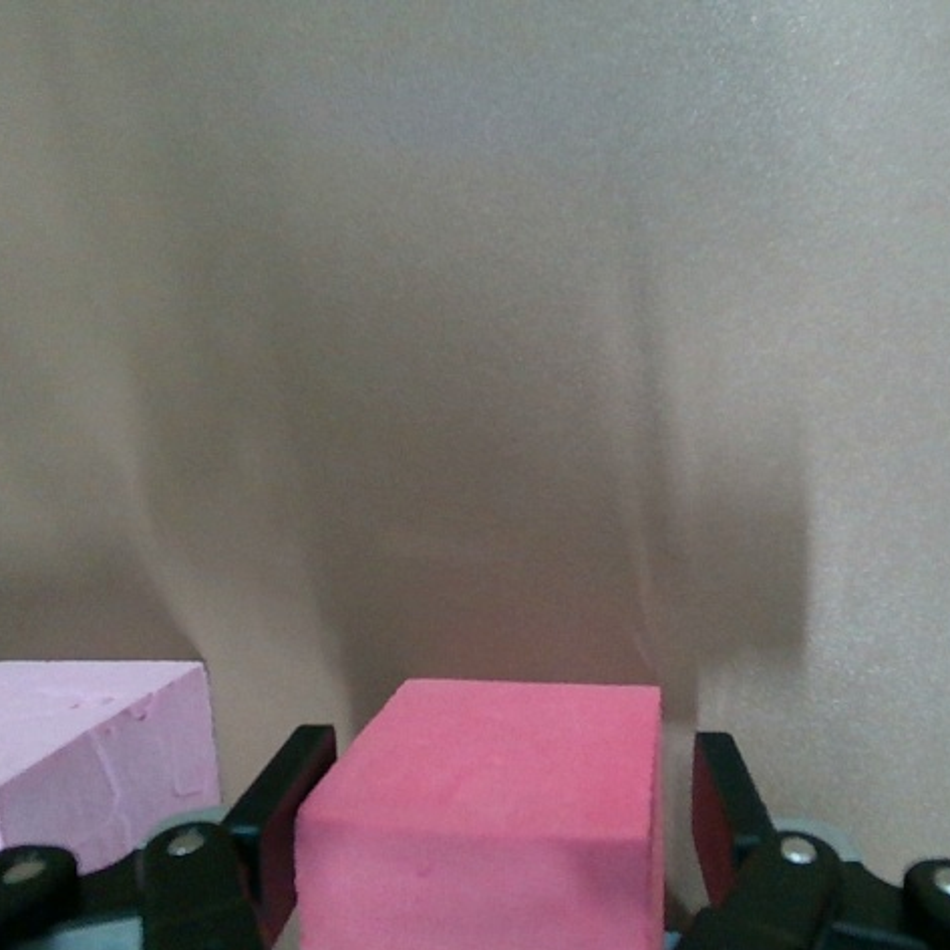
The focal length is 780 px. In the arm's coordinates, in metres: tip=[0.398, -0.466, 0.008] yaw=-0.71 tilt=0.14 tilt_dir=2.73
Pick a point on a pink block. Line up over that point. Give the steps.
Pink block: pixel (484, 830)
Where the gripper would land: (514, 786)
Error right in the picture ≈ 0.002 m
Error up in the picture ≈ 0.014 m (measured parallel to the ground, though from here the point appears below the landing spot)
Picture right, in the arm's axes = (cos(yaw), sin(yaw)) = (cos(-0.71), sin(-0.71)) = (0.758, -0.652)
Picture up, in the arm's axes = (-sin(yaw), cos(yaw)) = (0.652, 0.758)
Move = error right × picture right + error up × picture up = 0.002 × (0.758, -0.652) + 0.014 × (0.652, 0.758) = (0.011, 0.009) m
Goal = tip + move = (0.398, -0.466) + (0.011, 0.009) = (0.409, -0.457) m
Distance to move = √(0.011² + 0.009²) = 0.014 m
Lined up before the move (within 0.02 m)? 0.014 < 0.02, so yes
